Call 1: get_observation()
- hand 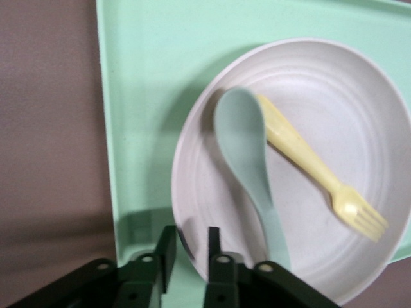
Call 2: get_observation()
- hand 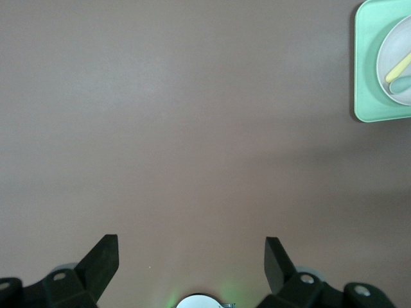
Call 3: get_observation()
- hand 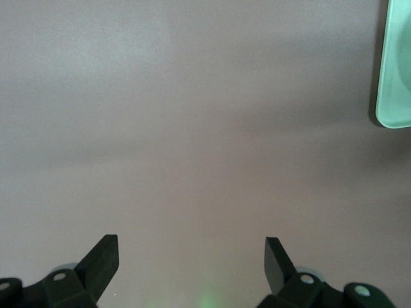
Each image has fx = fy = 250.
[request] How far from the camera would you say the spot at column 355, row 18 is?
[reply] 36 centimetres
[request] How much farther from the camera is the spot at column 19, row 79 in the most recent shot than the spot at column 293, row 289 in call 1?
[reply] 31 centimetres
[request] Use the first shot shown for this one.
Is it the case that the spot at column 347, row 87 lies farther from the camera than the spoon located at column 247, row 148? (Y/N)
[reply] Y
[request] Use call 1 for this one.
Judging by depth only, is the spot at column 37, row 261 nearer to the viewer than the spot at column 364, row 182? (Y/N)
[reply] Y
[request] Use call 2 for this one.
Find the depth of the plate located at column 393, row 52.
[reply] 55 centimetres
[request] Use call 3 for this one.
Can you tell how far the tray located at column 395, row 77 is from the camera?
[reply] 38 centimetres
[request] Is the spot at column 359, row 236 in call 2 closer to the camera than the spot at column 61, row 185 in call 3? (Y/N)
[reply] N
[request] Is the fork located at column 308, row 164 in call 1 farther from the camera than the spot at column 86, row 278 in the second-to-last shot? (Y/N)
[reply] Y
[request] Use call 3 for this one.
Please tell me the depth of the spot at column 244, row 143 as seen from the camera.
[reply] 44 centimetres
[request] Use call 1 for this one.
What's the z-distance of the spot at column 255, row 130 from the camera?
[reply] 15 centimetres
